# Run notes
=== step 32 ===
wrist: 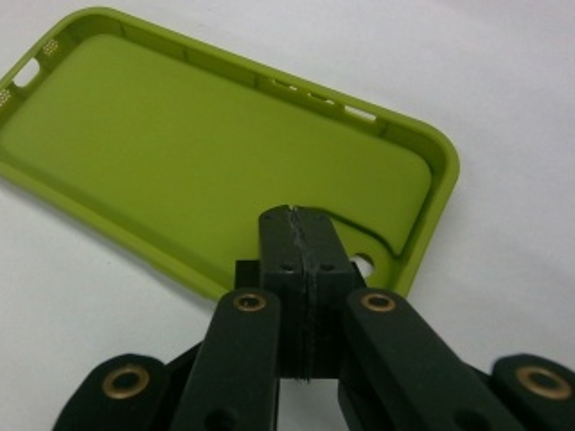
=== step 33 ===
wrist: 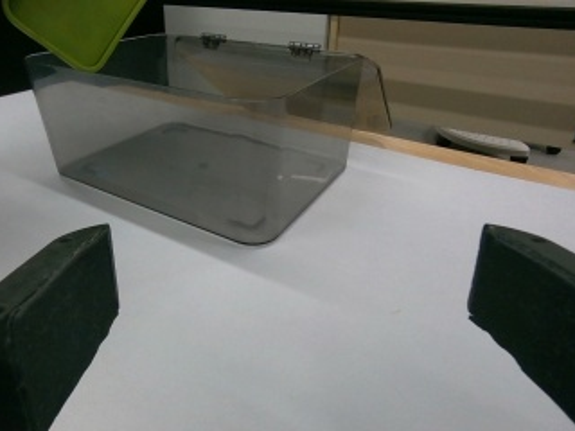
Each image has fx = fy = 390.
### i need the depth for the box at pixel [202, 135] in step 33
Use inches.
Maybe 9.0 inches.

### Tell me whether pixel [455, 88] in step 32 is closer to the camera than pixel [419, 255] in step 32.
no

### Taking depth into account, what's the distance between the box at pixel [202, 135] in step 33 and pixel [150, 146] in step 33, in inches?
Estimated: 1.9 inches.

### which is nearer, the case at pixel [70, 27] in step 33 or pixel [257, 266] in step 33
Pixel [257, 266] in step 33, by the look of it.

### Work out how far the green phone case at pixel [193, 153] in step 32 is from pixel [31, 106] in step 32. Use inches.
My estimate is 2.9 inches.

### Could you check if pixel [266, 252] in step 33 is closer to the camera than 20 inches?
yes

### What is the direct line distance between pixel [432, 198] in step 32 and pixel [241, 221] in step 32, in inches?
Around 2.4 inches, point to point.

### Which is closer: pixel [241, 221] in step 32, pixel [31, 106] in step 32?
Pixel [241, 221] in step 32 is closer.

